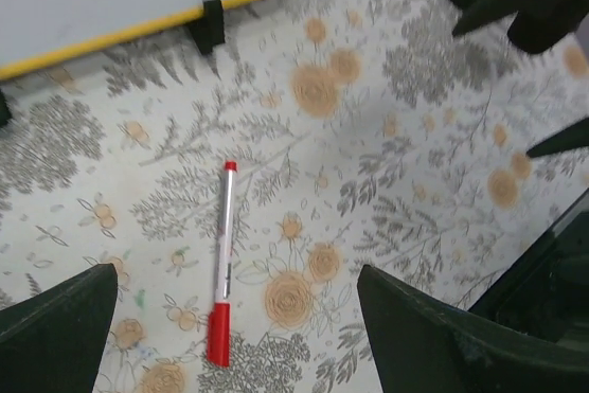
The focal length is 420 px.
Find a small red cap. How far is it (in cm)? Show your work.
Location: (218, 321)
Edge pixels: (218, 303), (218, 364)
Size in the image = 364 - 303 = 61 px
True size ≈ 4.0 cm
Distance from the camera = focal length × true size / size in the image = 420 × 4.0 / 61 = 27.5 cm
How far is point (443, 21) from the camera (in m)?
0.411
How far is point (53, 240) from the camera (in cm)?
25.8
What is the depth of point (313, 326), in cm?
31.3
